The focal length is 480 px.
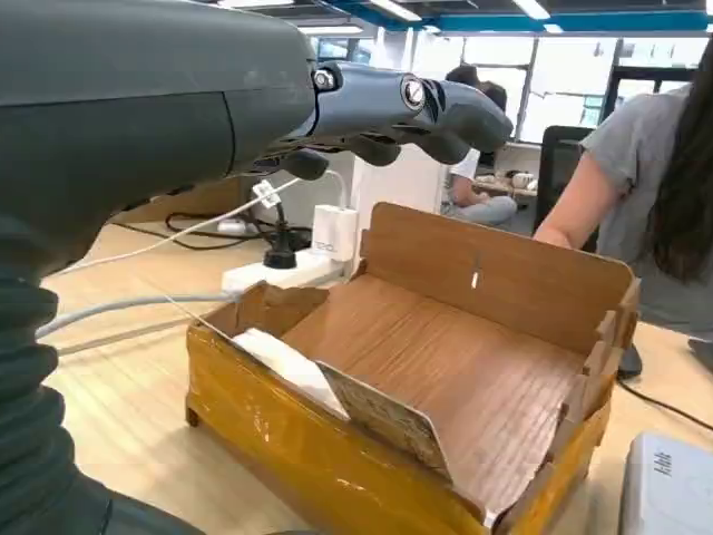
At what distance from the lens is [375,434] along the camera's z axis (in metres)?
0.202

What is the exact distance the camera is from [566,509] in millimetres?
269

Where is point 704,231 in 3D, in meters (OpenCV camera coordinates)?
(0.508, -0.053, 0.660)

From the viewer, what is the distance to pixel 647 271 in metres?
0.745

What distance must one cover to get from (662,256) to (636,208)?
8.6 centimetres

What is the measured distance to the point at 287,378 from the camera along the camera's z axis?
0.813 ft

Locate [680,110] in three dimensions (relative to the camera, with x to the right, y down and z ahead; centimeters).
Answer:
(48.6, -23.6, 68.3)

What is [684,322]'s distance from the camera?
2.443ft

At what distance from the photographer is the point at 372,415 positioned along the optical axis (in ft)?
0.620

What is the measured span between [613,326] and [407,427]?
13.2 centimetres

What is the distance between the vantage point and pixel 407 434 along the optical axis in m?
0.177

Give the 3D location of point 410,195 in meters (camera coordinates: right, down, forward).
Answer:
(0.077, -0.101, 0.668)

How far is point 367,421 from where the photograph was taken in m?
0.200

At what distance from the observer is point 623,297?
0.263m
